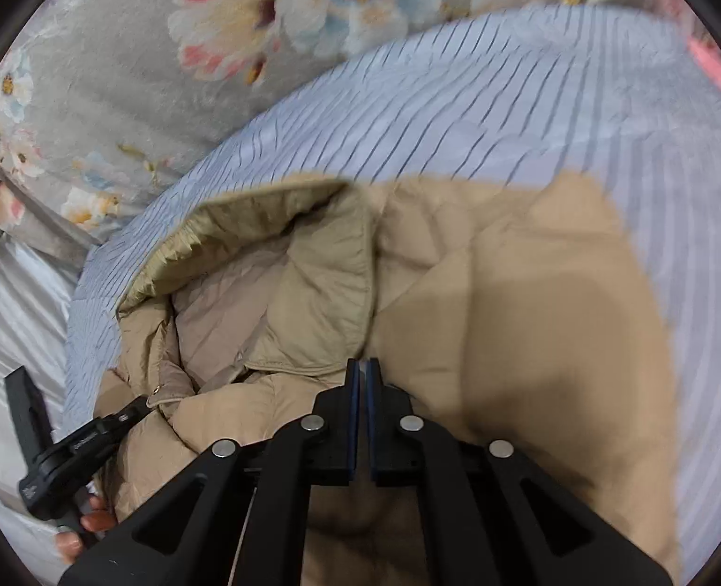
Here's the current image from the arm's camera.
Seen from the camera, pixel x=499, y=361 lies at a depth of 8.0 centimeters.
Seen from the camera, pixel x=438, y=310 lies at a depth of 10.4 centimeters.
The hood at x=269, y=277 is at a depth of 19.8 centimeters.
Of pixel x=585, y=192 and pixel x=458, y=454, the more distant from the viewpoint is pixel x=585, y=192.
